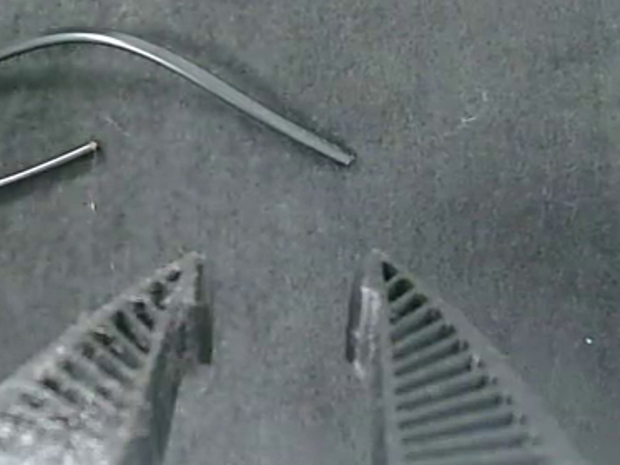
I'd like the distance from the camera to the spot at (609, 341). I need it in mm. Tell me briefly.
Answer: 193 mm.
Is the spot at (60, 422) or is the spot at (585, 188) the farther one from the camera? Tell me briefly.
Answer: Probably the spot at (585, 188).
What distance separates the spot at (557, 301) from the camera in mm? Tell me briefly.
Answer: Looks like 195 mm.
Depth estimate for the spot at (318, 10), please. I need it in mm. Tell me briefly.
Answer: Its depth is about 208 mm.
please estimate depth for the spot at (316, 83)
I need it in mm. Tell me briefly.
Answer: 206 mm.
Between the spot at (316, 83) and the spot at (559, 120), what's the distance in mm? Tell me briefly.
Answer: Around 64 mm.
How far is the spot at (557, 301) located from the spot at (318, 10) in mm? Tell me briefly.
Answer: Straight line: 100 mm.
Camera distance of the spot at (559, 120) in mm? Tell me briefly.
Answer: The spot at (559, 120) sits about 200 mm away.
